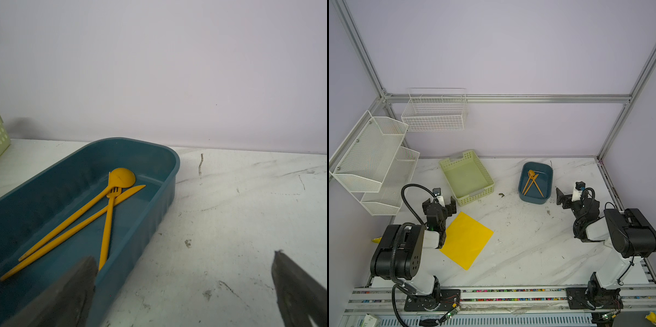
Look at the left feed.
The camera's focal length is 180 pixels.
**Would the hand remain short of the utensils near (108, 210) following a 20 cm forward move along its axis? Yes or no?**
no

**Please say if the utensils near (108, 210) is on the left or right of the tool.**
left

